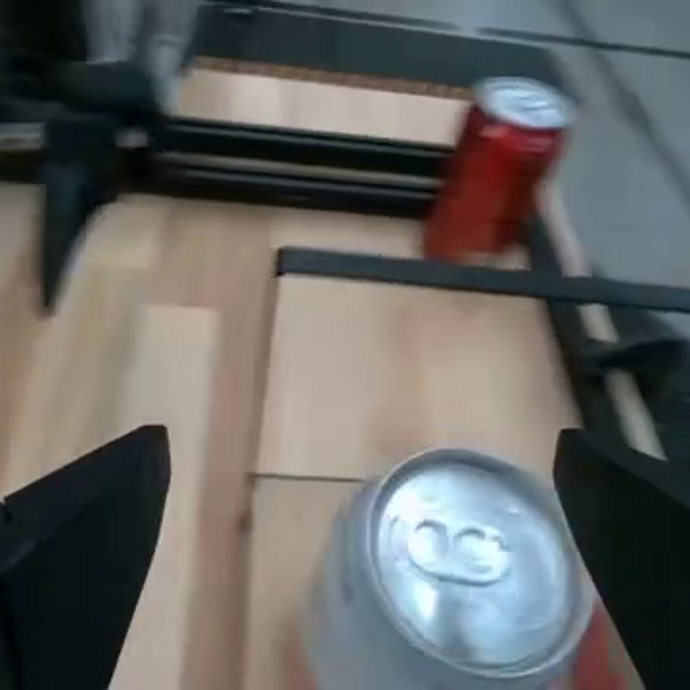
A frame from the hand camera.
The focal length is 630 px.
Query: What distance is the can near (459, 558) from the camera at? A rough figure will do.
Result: 15 centimetres
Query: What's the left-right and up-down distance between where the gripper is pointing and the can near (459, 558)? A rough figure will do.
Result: 3 centimetres right, then 4 centimetres down
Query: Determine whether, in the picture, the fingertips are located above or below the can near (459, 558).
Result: above
